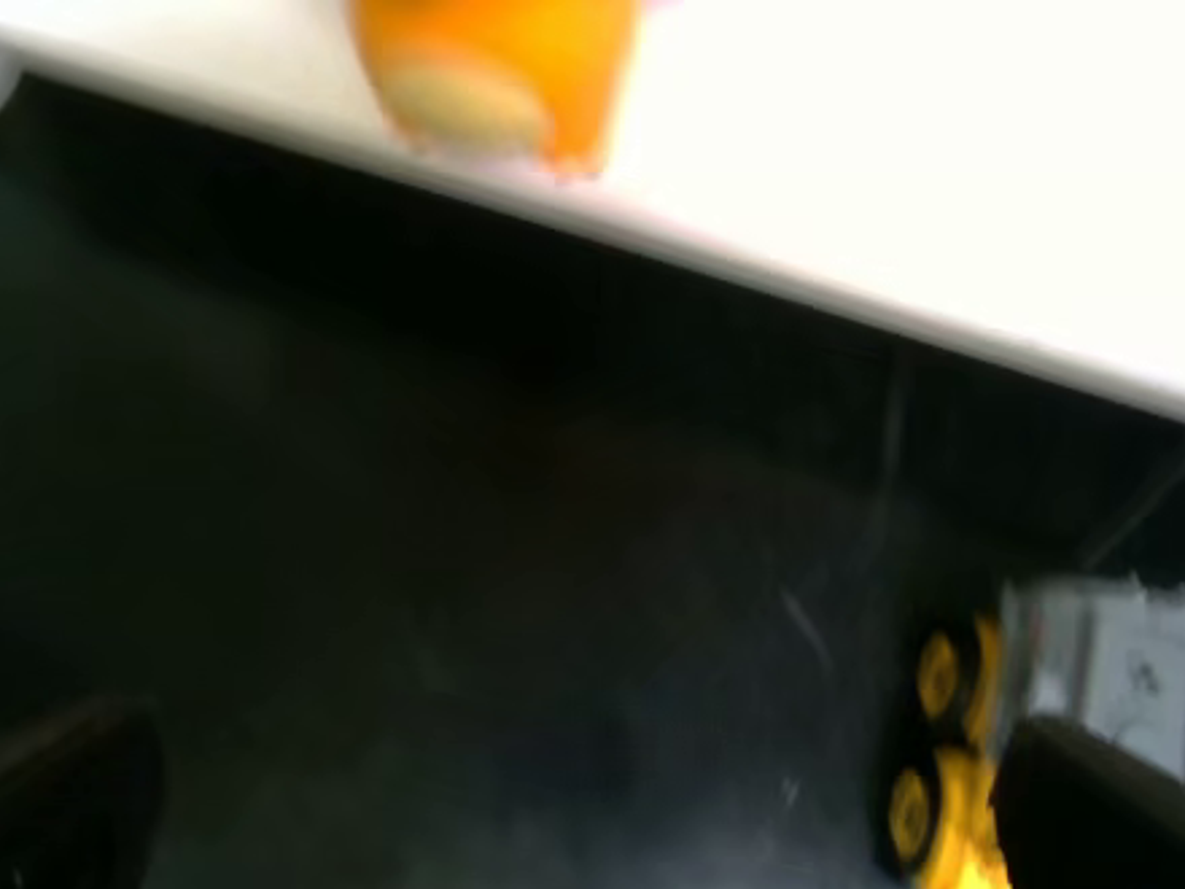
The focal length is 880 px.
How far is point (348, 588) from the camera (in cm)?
30.1
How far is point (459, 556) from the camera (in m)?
0.302
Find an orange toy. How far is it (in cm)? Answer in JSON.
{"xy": [491, 68], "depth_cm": 18.2}
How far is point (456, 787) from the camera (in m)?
0.282
